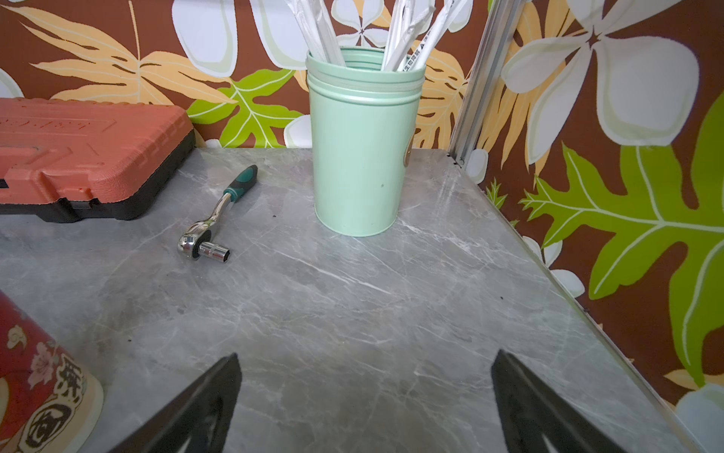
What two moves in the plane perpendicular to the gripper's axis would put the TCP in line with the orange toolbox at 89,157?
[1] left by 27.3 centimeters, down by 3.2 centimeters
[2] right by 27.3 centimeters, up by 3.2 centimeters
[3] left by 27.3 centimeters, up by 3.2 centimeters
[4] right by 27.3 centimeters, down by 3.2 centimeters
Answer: 3
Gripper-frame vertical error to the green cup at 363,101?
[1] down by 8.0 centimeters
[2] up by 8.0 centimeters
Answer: 2
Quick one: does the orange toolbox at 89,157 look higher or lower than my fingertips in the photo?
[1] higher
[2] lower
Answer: 1
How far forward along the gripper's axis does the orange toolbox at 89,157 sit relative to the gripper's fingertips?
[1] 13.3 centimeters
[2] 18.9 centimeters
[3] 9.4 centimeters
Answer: 2
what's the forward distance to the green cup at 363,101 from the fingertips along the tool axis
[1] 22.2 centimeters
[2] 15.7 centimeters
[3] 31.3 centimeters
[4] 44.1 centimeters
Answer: 2
